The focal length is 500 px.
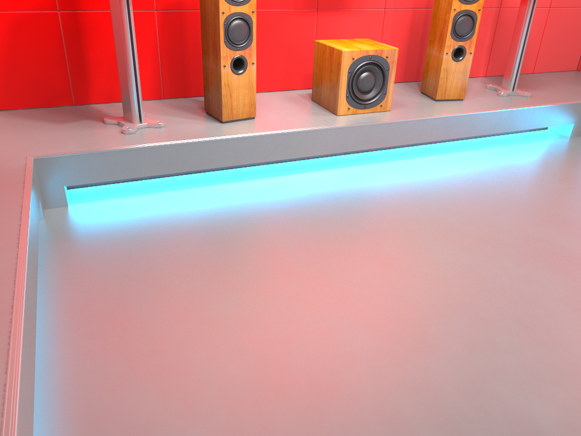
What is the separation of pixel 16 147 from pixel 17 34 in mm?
742

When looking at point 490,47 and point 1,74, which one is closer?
point 1,74

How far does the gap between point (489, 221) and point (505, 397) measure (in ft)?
3.60

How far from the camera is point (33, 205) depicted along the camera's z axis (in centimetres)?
189

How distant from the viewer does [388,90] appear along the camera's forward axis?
2.92m

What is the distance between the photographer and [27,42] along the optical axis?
2641 millimetres

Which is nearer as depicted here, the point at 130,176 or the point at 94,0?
the point at 130,176

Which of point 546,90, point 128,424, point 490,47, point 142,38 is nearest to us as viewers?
point 128,424

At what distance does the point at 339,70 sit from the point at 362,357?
1.76 metres

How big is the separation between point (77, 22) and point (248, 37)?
37.3 inches

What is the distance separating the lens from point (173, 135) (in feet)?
8.13

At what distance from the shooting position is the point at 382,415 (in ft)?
4.36

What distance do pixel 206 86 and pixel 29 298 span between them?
165 centimetres

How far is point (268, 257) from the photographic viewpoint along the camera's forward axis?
1.99 metres

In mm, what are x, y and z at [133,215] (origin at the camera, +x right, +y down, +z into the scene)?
(-707, -11, 2259)

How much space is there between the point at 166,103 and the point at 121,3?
29.8 inches

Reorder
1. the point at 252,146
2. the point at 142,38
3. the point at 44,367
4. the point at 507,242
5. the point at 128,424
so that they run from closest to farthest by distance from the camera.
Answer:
1. the point at 128,424
2. the point at 44,367
3. the point at 507,242
4. the point at 252,146
5. the point at 142,38

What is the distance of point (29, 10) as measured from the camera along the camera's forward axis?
2.58m

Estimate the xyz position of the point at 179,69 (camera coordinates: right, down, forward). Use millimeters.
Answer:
(-663, -887, 3008)

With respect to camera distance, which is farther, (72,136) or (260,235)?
(72,136)

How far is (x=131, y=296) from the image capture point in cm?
174

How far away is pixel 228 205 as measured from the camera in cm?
238

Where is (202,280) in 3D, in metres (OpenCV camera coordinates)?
(-0.32, 0.23, 1.84)
